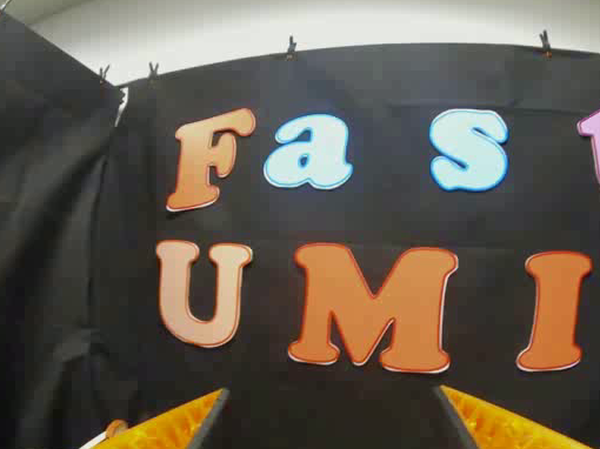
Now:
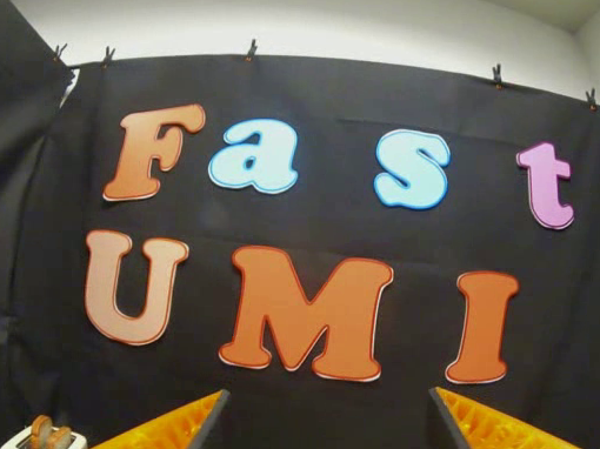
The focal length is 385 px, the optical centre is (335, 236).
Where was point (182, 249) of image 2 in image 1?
[246, 252]
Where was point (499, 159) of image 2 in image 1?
[559, 130]
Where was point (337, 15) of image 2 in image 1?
[372, 1]
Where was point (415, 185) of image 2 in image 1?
[474, 166]
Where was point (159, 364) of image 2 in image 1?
[232, 365]
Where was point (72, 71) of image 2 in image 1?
[121, 90]
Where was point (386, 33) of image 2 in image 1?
[426, 12]
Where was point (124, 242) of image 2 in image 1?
[191, 250]
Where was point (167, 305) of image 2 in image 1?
[236, 307]
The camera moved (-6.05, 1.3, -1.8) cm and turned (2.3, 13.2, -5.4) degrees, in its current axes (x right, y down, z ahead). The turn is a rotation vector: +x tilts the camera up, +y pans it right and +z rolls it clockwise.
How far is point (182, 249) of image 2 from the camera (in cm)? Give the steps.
Same point in image 1: (246, 252)
Lens distortion: too large to triangulate
Estimated depth ≈ 85.4 cm
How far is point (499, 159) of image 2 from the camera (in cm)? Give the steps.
Same point in image 1: (559, 130)
Lens distortion: too large to triangulate
Estimated depth ≈ 94.5 cm
